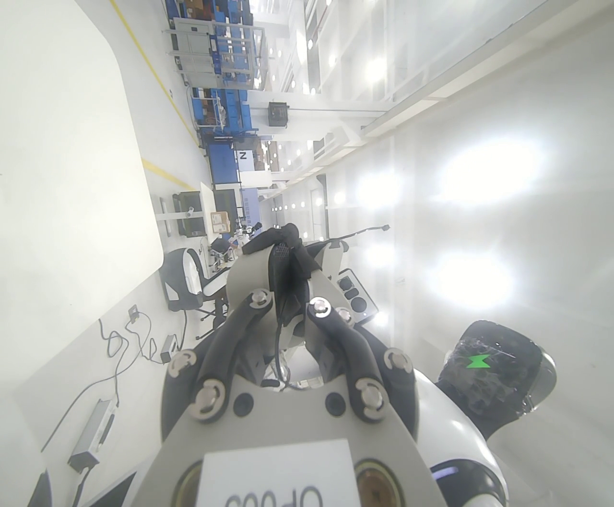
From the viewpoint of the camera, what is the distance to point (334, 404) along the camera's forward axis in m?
0.06

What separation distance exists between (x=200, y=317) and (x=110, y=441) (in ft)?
7.86

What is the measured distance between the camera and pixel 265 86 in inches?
223.02

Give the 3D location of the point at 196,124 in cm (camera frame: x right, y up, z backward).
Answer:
(-249.1, 323.0, -541.5)

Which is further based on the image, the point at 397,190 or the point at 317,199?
the point at 317,199

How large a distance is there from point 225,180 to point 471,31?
5.80 metres

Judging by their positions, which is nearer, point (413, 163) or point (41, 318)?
point (41, 318)

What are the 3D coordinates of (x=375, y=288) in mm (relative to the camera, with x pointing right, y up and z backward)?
(2069, -947, -5486)

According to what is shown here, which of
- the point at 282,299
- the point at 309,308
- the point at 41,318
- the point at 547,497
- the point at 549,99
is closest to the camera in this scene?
the point at 309,308

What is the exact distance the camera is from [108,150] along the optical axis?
1.575 ft

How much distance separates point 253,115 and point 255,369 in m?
6.39

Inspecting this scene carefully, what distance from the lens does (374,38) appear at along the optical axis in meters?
4.66

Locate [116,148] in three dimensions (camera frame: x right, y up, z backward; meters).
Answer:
(-0.432, 0.249, -0.516)

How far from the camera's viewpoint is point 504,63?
3157 mm

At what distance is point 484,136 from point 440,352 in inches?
151.36

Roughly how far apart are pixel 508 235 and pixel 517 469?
3.73 meters

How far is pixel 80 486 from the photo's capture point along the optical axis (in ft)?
3.42

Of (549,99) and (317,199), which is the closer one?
(549,99)

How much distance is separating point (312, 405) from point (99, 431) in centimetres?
174.7

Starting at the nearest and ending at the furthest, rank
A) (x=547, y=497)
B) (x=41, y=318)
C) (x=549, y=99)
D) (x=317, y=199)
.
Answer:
1. (x=41, y=318)
2. (x=549, y=99)
3. (x=547, y=497)
4. (x=317, y=199)

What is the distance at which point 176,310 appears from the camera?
248.2cm

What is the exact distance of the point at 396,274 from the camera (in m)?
4.92

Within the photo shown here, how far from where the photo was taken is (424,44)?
392.8 cm
